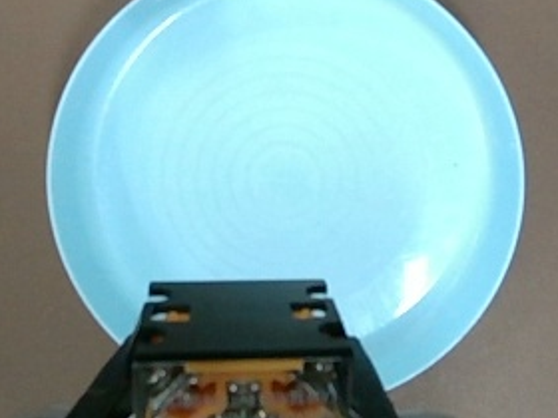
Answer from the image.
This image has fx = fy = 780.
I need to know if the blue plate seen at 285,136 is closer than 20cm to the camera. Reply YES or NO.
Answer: NO
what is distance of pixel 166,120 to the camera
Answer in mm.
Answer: 313mm
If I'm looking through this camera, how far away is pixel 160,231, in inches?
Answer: 12.9in
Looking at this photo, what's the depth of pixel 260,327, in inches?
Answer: 5.6in
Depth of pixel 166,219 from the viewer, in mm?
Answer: 325mm
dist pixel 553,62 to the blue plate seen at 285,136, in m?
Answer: 0.111m
